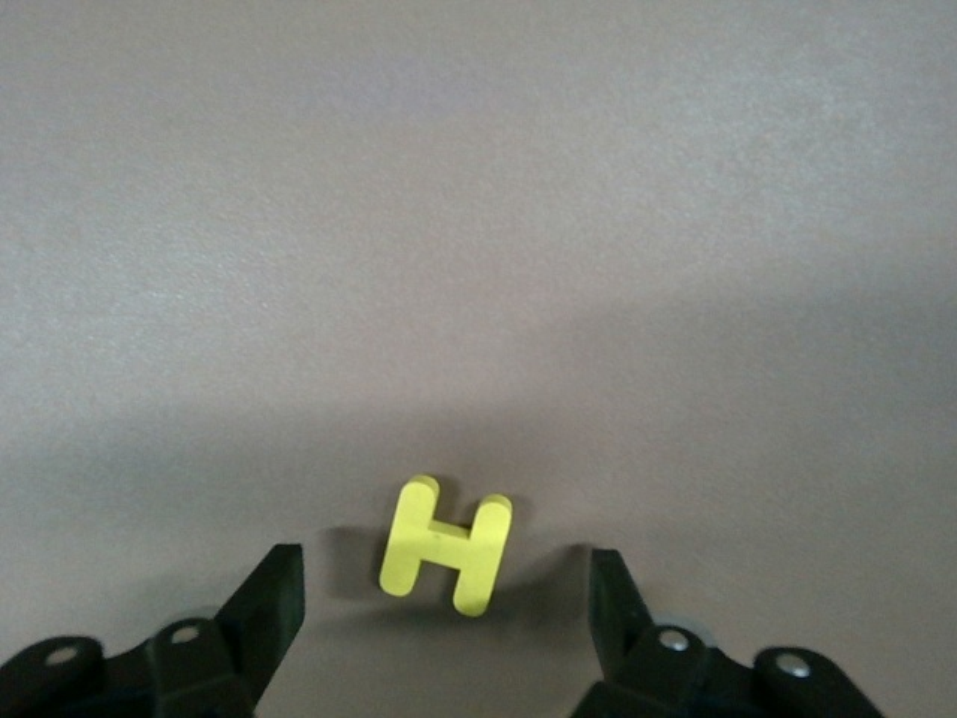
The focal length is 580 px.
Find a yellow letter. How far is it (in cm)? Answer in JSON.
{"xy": [420, 539], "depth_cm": 14.9}
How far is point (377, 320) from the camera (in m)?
0.152
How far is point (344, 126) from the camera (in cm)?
14.8
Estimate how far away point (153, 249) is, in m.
0.154
